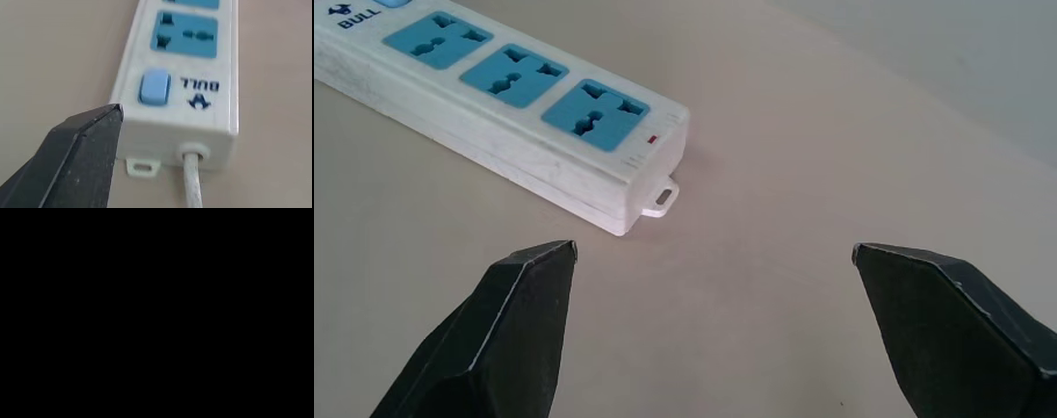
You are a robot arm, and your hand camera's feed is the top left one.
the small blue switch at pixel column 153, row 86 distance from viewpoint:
0.16 m.
